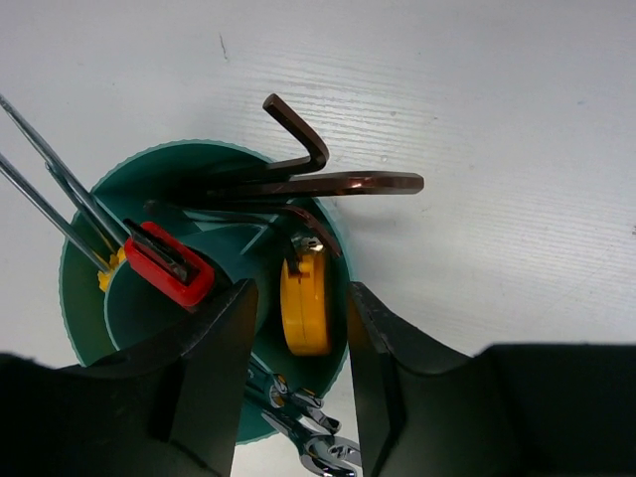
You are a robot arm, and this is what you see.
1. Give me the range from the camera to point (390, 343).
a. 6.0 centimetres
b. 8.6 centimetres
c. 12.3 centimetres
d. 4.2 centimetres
b.
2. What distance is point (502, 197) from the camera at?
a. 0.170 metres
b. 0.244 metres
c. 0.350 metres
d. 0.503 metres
b.
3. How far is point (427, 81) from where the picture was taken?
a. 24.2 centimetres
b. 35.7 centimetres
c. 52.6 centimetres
a.
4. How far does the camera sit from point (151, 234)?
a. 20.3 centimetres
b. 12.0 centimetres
b.
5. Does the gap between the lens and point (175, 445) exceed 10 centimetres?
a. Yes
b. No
b.
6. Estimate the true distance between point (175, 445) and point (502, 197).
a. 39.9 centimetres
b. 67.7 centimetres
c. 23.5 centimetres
c.
